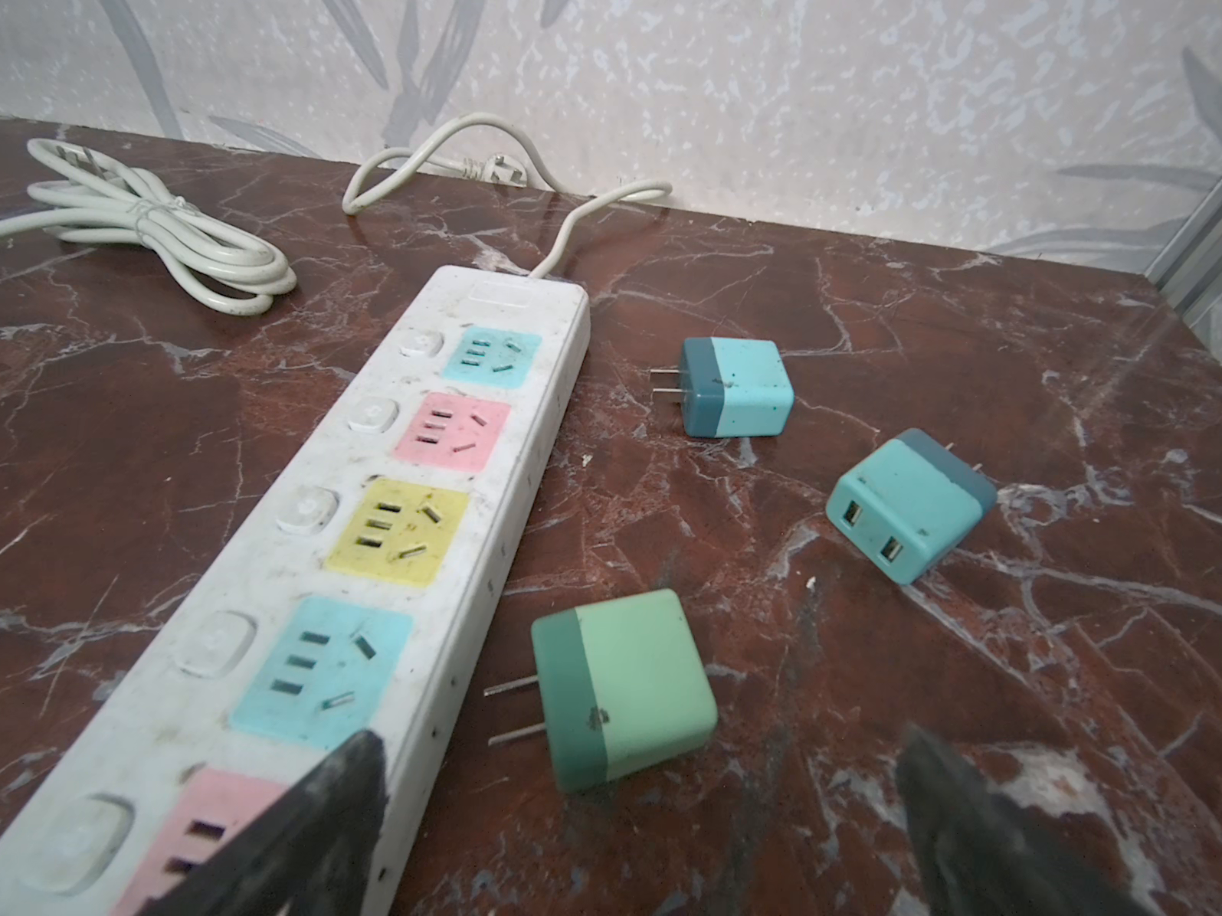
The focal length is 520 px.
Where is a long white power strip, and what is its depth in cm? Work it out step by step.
Location: (325, 633)
Edges: (213, 561), (447, 740)
Size in pixels = sqrt((447 - 213)^2 + (740 - 561)^2) = 295 px
Actual size: about 8.8 cm
Distance from the camera = focal length * actual size / size in pixels = 520 * 8.8 / 295 = 15.5 cm
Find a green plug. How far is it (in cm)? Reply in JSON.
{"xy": [621, 675], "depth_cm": 14.3}
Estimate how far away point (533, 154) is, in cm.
35.1
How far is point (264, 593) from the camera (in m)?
0.149
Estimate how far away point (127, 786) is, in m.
0.118
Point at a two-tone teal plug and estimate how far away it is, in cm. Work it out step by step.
Location: (734, 394)
Edges: (722, 338), (722, 436)
Size in pixels = 436 - 338 = 98 px
Actual size: about 4.4 cm
Distance from the camera = focal length * actual size / size in pixels = 520 * 4.4 / 98 = 23.3 cm
